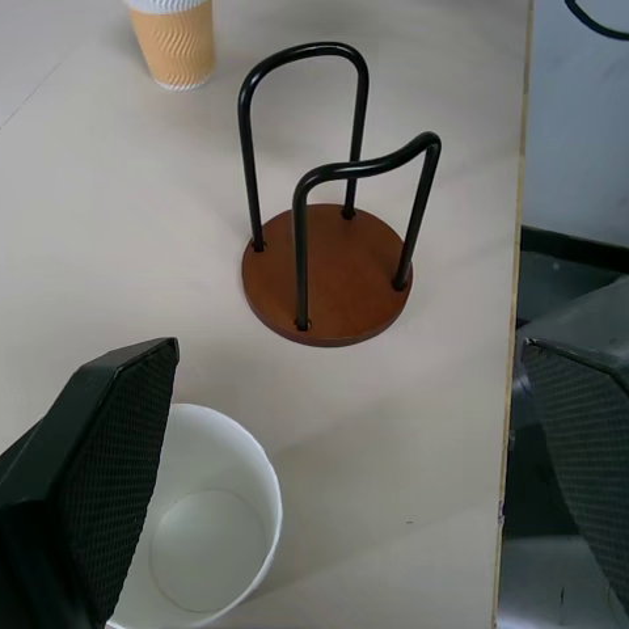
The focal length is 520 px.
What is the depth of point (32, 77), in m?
0.44
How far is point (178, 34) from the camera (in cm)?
38.1
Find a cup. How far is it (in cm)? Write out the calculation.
Location: (173, 29)
Edges: (140, 45), (214, 45)
Apparent size = 214 - 140 = 74 px
Actual size ≈ 5.6 cm
Depth = focal length * actual size / apparent size = 520 * 5.6 / 74 = 39.4 cm
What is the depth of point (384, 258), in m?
0.32
